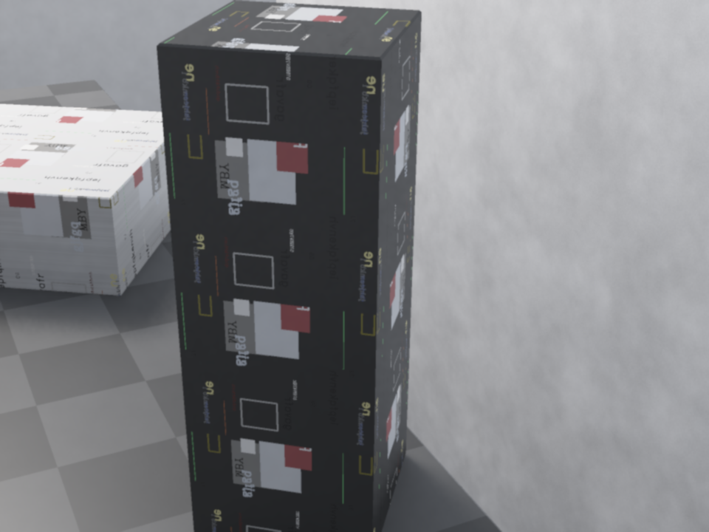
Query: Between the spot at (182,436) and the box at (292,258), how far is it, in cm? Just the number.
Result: 16.0
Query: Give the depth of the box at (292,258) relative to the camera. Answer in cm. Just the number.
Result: 34.1
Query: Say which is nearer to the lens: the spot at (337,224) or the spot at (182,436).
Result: spot at (337,224)
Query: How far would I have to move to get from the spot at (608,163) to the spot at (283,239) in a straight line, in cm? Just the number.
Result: 34.0
